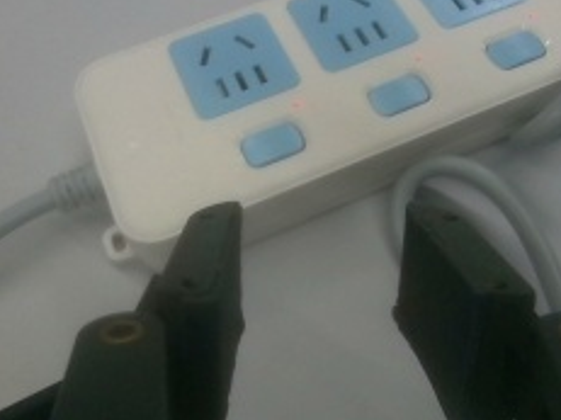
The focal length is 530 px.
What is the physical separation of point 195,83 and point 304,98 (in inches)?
1.37

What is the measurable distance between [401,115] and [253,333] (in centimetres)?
8.0

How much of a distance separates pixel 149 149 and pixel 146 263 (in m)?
0.04

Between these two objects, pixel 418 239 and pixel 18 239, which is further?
pixel 18 239

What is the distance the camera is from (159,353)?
2.57 inches

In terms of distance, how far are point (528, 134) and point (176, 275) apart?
120mm

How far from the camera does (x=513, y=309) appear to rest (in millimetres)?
72

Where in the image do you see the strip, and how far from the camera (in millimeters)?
(333, 100), 161 millimeters

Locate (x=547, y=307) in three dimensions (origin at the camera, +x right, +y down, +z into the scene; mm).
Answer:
(79, 29, 157)

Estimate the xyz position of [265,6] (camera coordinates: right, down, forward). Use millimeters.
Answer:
(-5, -69, 178)

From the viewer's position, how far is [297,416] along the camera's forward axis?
151 mm

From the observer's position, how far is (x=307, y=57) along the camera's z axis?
6.61 inches

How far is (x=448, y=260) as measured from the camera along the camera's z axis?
81 millimetres

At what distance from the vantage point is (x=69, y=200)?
0.16 m

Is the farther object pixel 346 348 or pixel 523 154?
pixel 523 154

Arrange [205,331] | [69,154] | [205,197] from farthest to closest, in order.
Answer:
[69,154], [205,197], [205,331]

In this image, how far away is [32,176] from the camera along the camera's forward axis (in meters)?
0.19

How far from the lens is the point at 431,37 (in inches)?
6.67
